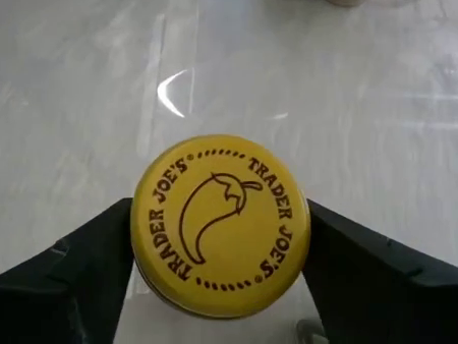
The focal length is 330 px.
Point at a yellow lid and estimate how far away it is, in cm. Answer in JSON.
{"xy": [219, 213], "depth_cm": 8.7}
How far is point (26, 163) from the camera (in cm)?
20.9
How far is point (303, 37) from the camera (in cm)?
24.9
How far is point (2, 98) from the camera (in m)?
0.228
